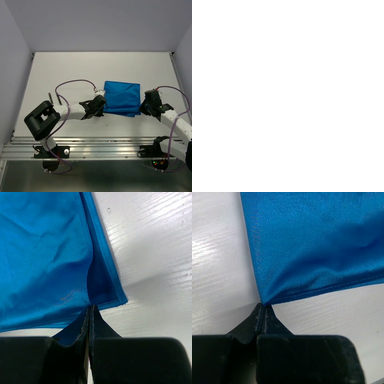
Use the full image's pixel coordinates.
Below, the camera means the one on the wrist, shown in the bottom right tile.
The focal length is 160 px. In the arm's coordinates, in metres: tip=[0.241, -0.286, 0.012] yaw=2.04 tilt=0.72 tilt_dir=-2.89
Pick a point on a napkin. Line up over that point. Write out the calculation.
Napkin: at (322, 240)
Going straight down, the gripper lands at: (264, 306)
Offset right in the image ≈ 0.053 m
Offset up in the image ≈ 0.063 m
Image right, in the arm's axes = (cos(yaw), sin(yaw)) = (cos(2.04), sin(2.04)) = (-0.452, 0.892)
Image up, in the arm's axes = (-sin(yaw), cos(yaw)) = (-0.892, -0.452)
Move = offset right · image right + offset up · image up = 0.053 · (-0.452, 0.892) + 0.063 · (-0.892, -0.452) = (-0.080, 0.019) m
New position = tip + move = (0.241, -0.286) + (-0.080, 0.019) = (0.161, -0.267) m
Distance to move = √((-0.080)² + 0.019²) = 0.082 m
Already lined up (within 0.02 m)? 0.082 ≥ 0.02, so no
